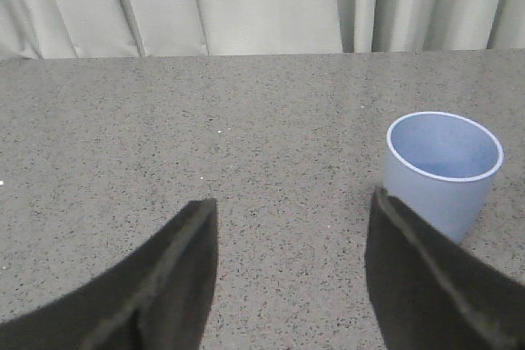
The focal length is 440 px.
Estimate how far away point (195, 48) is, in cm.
63.7
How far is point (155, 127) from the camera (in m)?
0.506
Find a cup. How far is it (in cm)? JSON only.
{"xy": [445, 158], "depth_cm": 36.4}
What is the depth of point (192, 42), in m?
0.630
